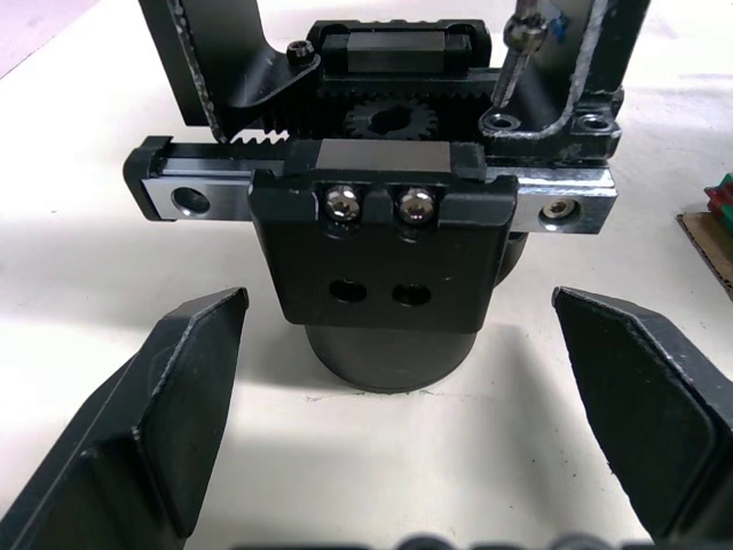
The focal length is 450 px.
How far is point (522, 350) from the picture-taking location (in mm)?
116

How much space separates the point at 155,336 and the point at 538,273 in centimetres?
10.3

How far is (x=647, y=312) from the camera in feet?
0.250

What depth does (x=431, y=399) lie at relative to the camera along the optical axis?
109 millimetres

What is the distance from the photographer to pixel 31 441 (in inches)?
4.13

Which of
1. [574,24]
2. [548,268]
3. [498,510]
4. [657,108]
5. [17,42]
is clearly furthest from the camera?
[17,42]

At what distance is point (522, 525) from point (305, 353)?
0.062 meters

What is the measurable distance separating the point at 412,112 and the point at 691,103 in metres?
0.164

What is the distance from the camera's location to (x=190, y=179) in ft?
0.232

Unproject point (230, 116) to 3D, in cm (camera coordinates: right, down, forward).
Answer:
(-2.2, -2.5, 7.2)

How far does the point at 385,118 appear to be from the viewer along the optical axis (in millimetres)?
82

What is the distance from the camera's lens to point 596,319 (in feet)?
0.276

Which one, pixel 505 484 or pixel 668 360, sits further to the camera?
pixel 505 484

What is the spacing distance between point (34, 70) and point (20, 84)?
1.4 centimetres

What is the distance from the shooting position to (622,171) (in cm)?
15.9

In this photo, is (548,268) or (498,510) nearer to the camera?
(498,510)

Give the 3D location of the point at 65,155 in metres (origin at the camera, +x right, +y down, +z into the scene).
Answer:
(-0.123, -0.048, 0.182)

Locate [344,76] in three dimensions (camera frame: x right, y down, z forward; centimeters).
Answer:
(-0.4, -3.8, 8.7)

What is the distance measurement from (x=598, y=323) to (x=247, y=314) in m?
0.087

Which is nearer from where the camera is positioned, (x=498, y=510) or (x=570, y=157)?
(x=570, y=157)

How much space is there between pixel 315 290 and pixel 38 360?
0.312ft

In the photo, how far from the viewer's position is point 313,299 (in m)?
0.073

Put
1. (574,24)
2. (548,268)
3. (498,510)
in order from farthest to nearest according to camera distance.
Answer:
(548,268) > (498,510) > (574,24)
